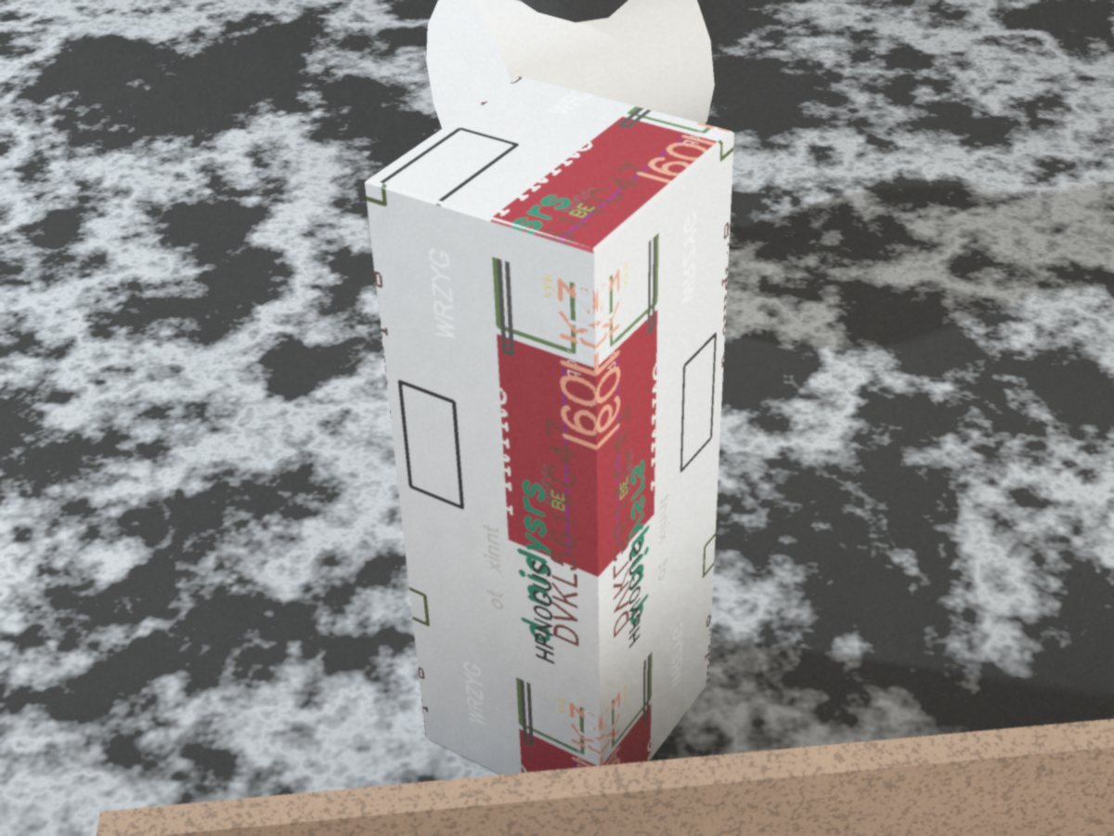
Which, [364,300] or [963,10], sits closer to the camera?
[364,300]

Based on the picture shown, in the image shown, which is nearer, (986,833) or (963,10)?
(986,833)

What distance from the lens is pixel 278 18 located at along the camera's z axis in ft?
3.271

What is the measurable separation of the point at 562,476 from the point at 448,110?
319 millimetres

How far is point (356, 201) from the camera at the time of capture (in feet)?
2.662

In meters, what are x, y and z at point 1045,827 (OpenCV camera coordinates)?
(0.115, 0.096, 0.377)

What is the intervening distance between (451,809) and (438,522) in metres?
0.121

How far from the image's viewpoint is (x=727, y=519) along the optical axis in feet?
1.999

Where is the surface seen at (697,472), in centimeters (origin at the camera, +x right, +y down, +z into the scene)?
(4.1, 1.6, 47.1)

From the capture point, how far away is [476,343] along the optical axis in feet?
1.344

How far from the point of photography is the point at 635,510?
0.440 metres

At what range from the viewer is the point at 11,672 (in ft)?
1.820

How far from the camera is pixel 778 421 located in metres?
0.657

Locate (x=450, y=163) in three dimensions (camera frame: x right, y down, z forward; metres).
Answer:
(-0.027, -0.064, 0.406)

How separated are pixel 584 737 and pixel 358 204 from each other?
0.404 m

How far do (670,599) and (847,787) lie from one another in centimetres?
13.1

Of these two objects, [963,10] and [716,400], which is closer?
[716,400]

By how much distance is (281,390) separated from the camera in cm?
68.3

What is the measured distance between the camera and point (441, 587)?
0.475m

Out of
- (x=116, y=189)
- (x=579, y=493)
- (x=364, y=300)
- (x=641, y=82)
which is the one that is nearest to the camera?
(x=579, y=493)

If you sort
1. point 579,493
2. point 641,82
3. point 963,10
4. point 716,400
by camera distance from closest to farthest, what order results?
point 579,493 → point 716,400 → point 641,82 → point 963,10

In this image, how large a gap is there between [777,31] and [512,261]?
0.625 metres

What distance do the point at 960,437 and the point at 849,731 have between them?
0.168m
